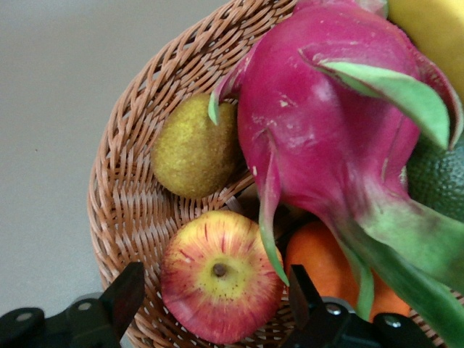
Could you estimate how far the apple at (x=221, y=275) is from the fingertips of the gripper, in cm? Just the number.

2.0

